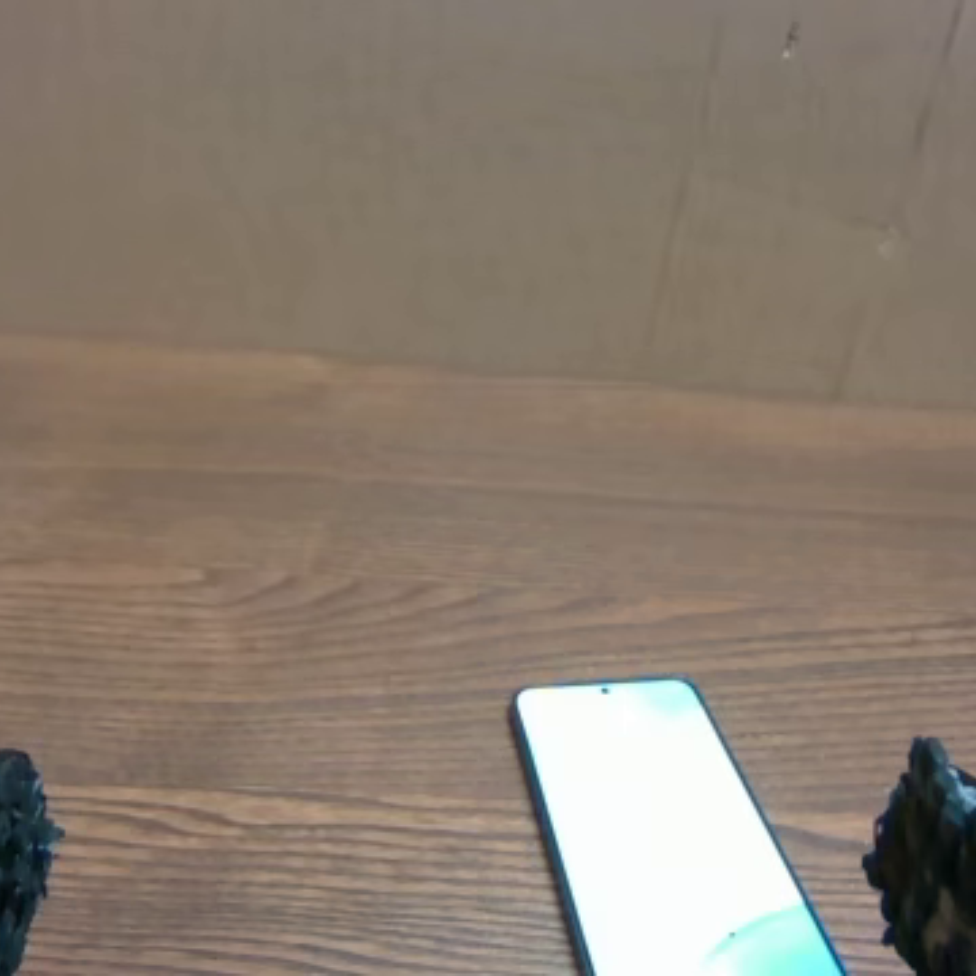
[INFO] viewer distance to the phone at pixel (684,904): 266 mm.
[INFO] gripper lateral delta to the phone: Right 63 mm.
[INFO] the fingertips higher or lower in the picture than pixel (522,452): Lower.
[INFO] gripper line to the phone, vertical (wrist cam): Down 158 mm.
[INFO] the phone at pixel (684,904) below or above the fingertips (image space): Below.
